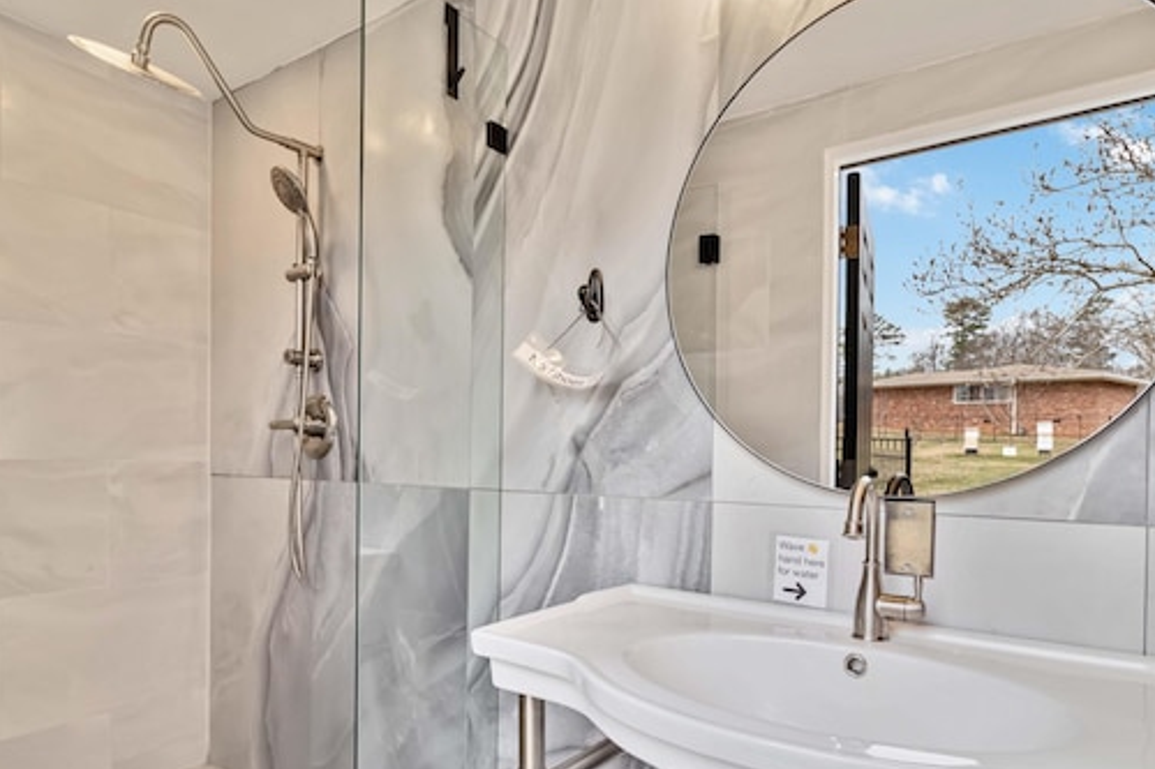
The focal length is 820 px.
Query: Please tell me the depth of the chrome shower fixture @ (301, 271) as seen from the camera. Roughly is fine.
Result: ~6 ft.
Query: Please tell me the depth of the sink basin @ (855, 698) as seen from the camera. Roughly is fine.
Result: ~3 ft.
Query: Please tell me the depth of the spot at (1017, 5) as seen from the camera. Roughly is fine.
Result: ~3 ft.
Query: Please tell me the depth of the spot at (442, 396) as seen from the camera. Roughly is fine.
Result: ~5 ft.
